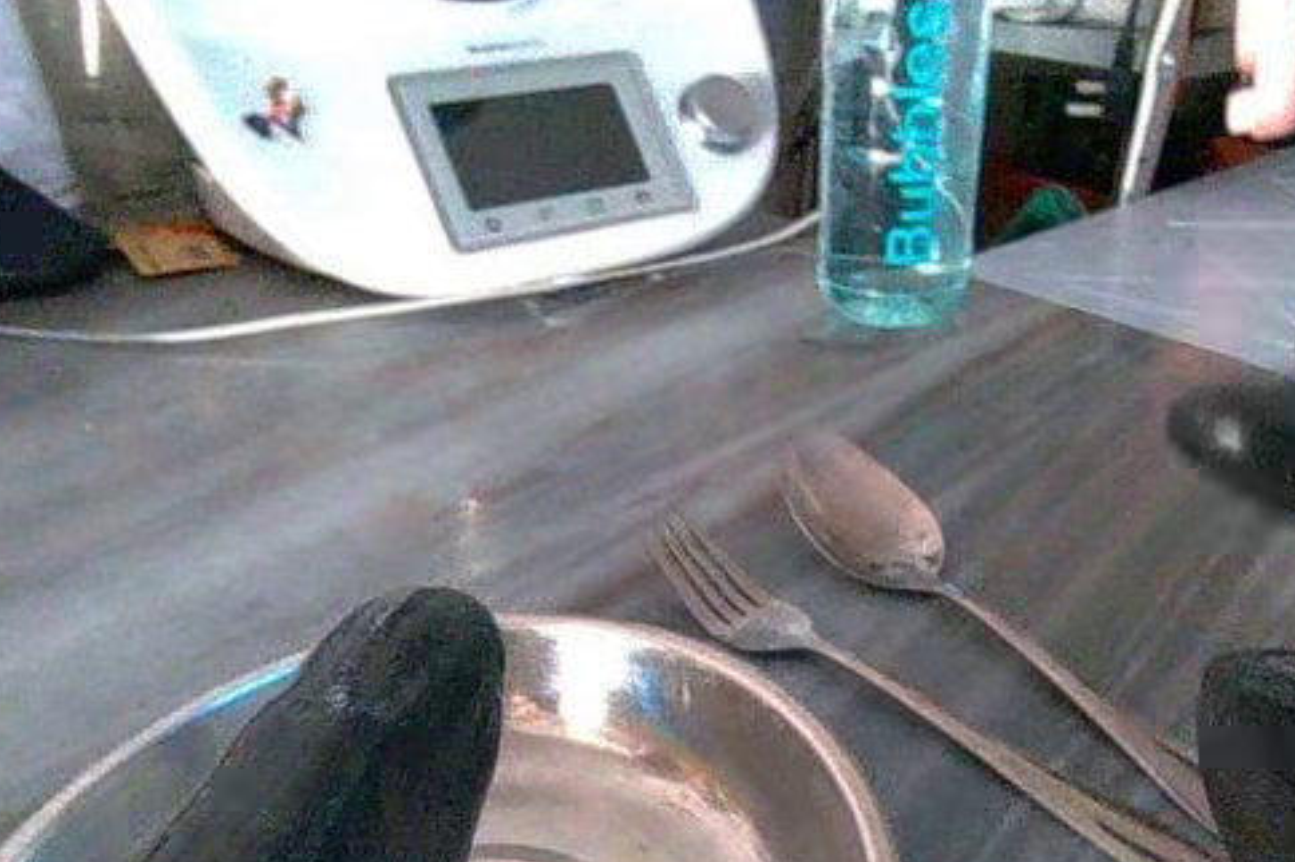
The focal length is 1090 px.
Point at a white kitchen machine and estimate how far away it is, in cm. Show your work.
Position in the image: (429, 127)
Endpoints: (180, 125), (774, 125)
Size in the image = 774 - 180 = 594 px
Actual size ≈ 27.7 cm
Depth = focal length × actual size / size in the image = 1090 × 27.7 / 594 = 50.8 cm
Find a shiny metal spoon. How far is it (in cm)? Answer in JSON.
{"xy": [862, 518], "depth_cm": 34.0}
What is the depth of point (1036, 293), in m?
0.554
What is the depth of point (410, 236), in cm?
46.7
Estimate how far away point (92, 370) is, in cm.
44.9
